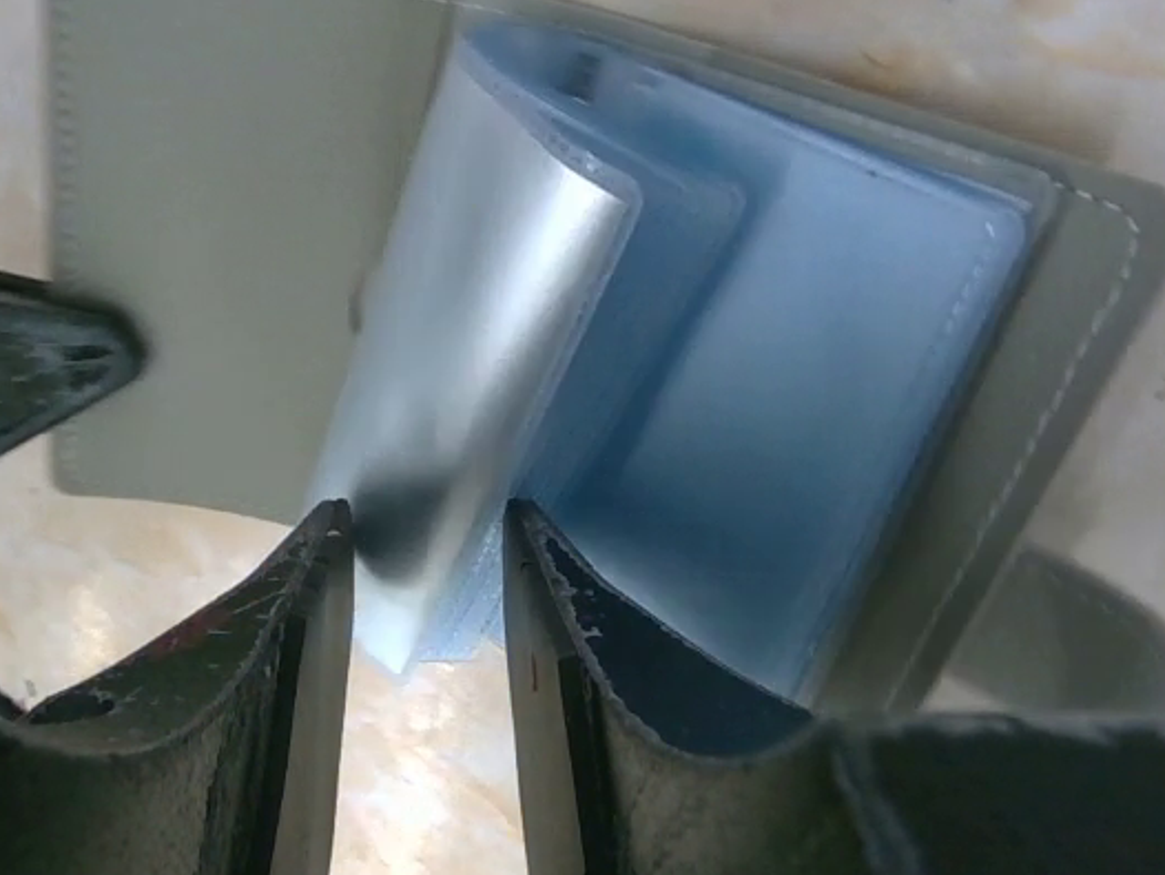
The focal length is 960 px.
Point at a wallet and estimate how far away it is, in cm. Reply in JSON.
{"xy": [514, 249], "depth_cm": 11.7}
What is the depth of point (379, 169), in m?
0.148
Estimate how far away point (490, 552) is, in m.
0.139
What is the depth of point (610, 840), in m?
0.061
